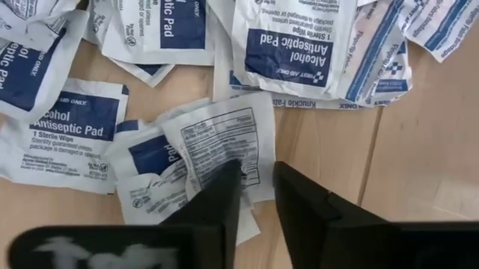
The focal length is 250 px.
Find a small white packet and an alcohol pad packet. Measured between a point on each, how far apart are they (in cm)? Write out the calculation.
Small white packet: pixel (54, 149), depth ≈ 10.3 cm
Alcohol pad packet: pixel (290, 36), depth ≈ 9.8 cm
Gap in the image plane ≈ 10.8 cm
Depth gap = 10.3 - 9.8 = 0.5 cm
Straight-line distance = sqrt(gap in the image plane^2 + depth gap^2) = sqrt(10.8^2 + 0.5^2) = 10.8 cm
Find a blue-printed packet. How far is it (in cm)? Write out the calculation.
Location: (159, 32)
Edges: (106, 32), (210, 32)
Size in pixels = 210 - 106 = 104 px
True size ≈ 4.2 cm
Depth = focal length * true size / size in pixels = 250 * 4.2 / 104 = 10.1 cm
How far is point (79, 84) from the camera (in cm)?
10.3
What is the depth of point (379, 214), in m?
0.12
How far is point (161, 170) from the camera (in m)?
0.11
